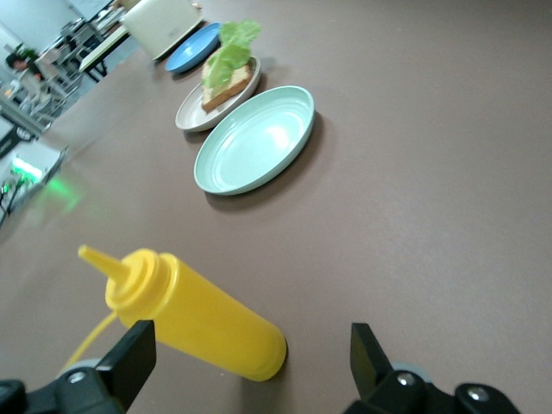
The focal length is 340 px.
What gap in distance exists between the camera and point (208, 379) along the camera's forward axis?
0.301m

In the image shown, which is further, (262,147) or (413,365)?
(262,147)

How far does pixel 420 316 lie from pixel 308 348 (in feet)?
0.297

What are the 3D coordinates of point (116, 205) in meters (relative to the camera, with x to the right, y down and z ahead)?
(-0.305, -0.005, 0.628)

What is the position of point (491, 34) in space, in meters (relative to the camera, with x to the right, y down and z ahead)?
(0.239, -0.196, 0.371)

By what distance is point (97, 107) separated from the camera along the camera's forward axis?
123.5 cm

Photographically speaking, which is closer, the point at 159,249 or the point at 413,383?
the point at 413,383

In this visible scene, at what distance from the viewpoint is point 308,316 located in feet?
0.934

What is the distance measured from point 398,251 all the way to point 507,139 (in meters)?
0.136

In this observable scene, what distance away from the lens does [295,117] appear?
0.466 m

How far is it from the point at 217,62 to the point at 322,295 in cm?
50.4

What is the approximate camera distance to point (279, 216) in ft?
1.239

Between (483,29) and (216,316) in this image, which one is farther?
(483,29)

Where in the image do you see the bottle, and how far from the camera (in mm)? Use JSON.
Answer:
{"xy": [198, 315], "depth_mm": 194}

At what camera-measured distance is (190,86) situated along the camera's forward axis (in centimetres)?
81.5

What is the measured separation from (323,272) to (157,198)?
0.360 metres

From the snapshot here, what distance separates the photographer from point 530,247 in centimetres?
22.7

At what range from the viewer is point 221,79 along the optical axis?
24.13 inches
